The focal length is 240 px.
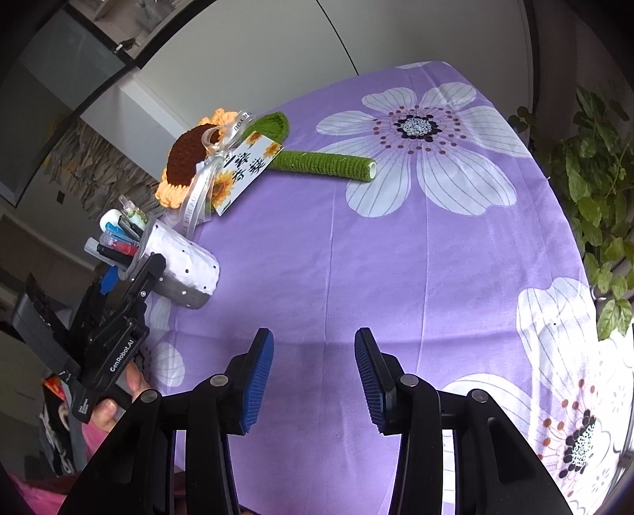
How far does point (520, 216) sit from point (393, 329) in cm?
13.4

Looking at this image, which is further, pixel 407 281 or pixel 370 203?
pixel 370 203

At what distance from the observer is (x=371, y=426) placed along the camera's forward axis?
0.432 feet

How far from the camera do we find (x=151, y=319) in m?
0.293

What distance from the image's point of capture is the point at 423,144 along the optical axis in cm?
20.3

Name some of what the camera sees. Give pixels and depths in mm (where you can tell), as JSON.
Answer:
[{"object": "holder", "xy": [186, 273], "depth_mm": 220}, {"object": "gift tag", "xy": [246, 170], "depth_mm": 270}, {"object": "plant", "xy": [594, 190]}]

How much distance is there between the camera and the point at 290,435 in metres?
0.151

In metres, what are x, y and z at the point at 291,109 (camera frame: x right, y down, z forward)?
(-0.042, -0.284, 0.360)

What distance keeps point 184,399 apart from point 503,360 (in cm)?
16.7

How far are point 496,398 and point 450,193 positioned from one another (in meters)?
0.158

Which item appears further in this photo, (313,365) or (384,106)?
(384,106)

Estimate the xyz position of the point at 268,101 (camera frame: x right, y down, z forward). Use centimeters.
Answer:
(-13.1, -47.0, 55.2)

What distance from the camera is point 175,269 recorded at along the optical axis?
0.687 feet

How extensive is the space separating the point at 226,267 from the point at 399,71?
0.397 meters

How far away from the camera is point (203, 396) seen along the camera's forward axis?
0.215 ft

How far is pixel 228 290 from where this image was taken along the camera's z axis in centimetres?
23.9

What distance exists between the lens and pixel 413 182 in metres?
0.192
